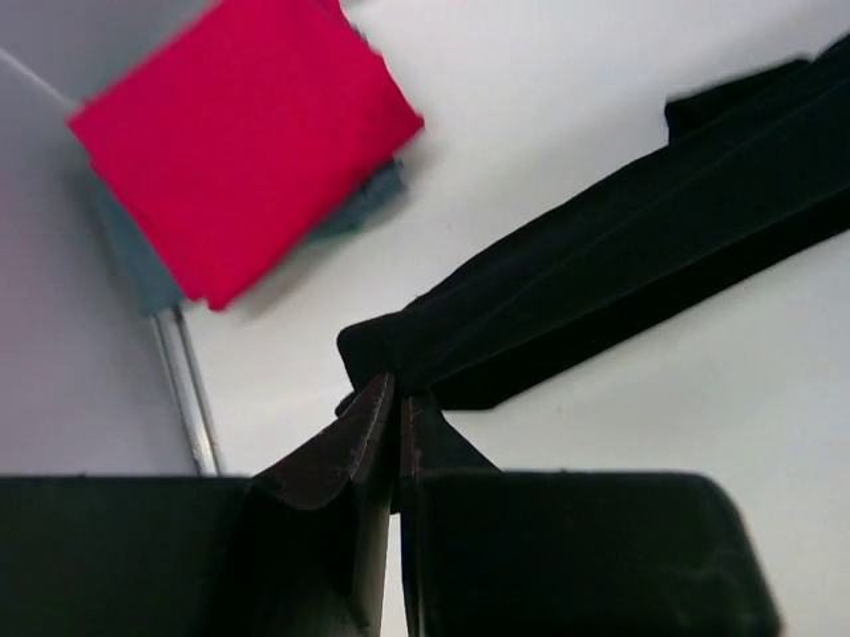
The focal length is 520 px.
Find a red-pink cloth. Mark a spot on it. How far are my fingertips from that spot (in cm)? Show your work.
Where the fingertips would meet: at (400, 386), depth: about 14.9 cm
Red-pink cloth: at (237, 138), depth: about 40.2 cm
Forward = object depth - fingertip depth = 40.2 - 14.9 = 25.3 cm
Right of the fingertips: about -13.6 cm
Down from the fingertips: about -16.4 cm
Distance = sqrt(forward^2 + right^2 + down^2) = sqrt(25.3^2 + (-13.6)^2 + (-16.4)^2) = 33.1 cm
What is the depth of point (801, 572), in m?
0.397
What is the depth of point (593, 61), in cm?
46.8
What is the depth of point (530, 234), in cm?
45.1
